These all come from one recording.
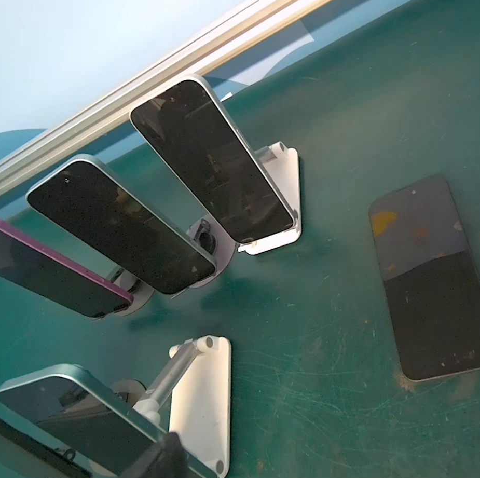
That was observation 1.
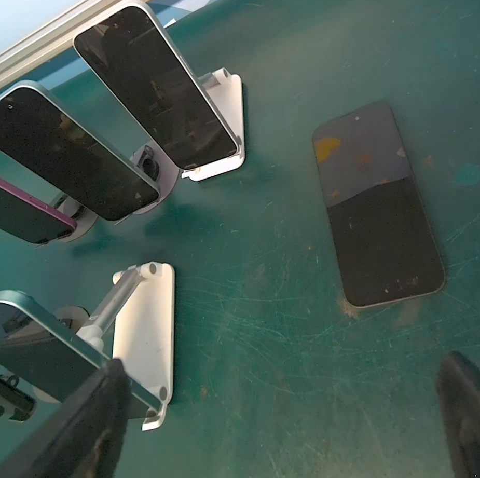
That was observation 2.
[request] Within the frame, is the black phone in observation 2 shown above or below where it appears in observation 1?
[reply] Above
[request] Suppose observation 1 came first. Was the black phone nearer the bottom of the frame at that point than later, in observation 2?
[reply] Yes
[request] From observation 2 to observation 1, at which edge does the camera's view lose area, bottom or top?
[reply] Bottom
